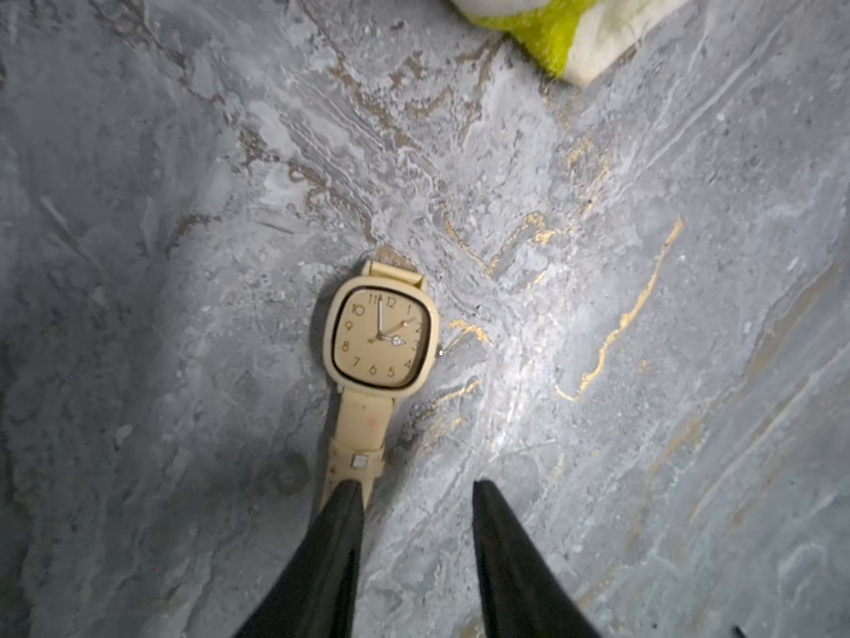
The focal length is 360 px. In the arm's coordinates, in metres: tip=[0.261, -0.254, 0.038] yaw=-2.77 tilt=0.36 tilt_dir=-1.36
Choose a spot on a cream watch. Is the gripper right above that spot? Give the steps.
Cream watch: pixel (373, 359)
Spot straight below the gripper: (416, 442)
Gap right in the picture ≈ -0.014 m
Gap up in the picture ≈ 0.031 m
Picture right, in the arm's axes = (cos(yaw), sin(yaw)) = (cos(-2.77), sin(-2.77)) = (-0.932, -0.363)
Picture up, in the arm's axes = (-sin(yaw), cos(yaw)) = (0.363, -0.932)
Move = gap right * picture right + gap up * picture up = -0.014 * (-0.932, -0.363) + 0.031 * (0.363, -0.932) = (0.024, -0.024) m
Goal = tip + move = (0.261, -0.254) + (0.024, -0.024) = (0.285, -0.278) m
Length of the move = sqrt(0.024^2 + (-0.024)^2) = 0.034 m
Lined up (within 0.02 m)? 0.034 >= 0.02, so no
